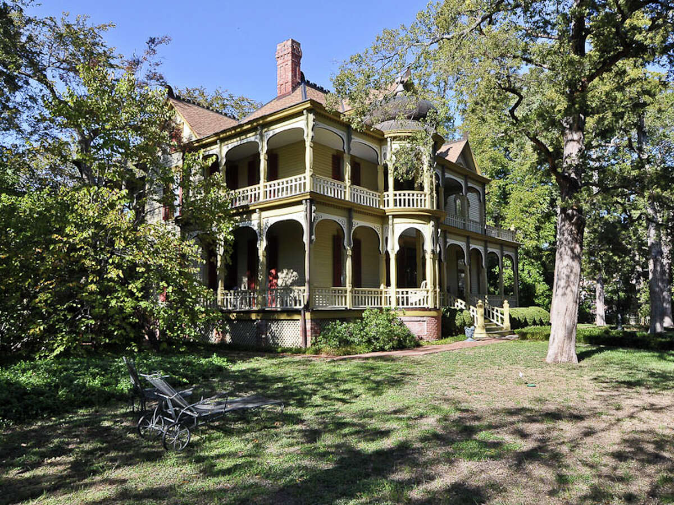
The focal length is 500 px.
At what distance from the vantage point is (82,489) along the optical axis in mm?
4988

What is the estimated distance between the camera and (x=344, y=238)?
2117 cm

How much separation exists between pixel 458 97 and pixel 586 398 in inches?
325

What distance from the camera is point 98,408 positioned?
852cm

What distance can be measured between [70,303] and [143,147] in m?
5.65

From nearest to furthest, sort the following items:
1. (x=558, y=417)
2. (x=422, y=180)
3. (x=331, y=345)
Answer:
(x=558, y=417), (x=331, y=345), (x=422, y=180)

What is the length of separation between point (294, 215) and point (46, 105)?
838cm

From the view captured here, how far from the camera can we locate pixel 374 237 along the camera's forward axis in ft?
77.6

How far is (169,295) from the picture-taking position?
47.1ft

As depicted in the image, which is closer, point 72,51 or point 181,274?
point 181,274

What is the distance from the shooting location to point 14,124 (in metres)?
22.3

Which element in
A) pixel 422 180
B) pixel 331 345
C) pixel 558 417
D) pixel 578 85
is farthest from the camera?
pixel 422 180

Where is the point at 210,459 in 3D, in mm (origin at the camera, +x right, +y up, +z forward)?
(-1455, -2378, 5793)

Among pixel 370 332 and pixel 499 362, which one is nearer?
pixel 499 362

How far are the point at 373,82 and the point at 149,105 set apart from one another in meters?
7.80

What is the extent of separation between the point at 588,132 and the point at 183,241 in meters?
13.1

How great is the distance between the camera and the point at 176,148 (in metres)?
22.1

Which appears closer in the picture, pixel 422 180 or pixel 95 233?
pixel 95 233

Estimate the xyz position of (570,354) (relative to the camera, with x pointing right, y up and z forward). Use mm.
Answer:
(6040, -2653, 13047)

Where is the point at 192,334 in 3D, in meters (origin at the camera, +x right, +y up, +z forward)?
(-4.01, -2.26, 13.97)

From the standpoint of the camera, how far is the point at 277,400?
7762 mm

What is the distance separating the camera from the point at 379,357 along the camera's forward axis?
14.9 m

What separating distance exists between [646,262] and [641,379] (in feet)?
86.2
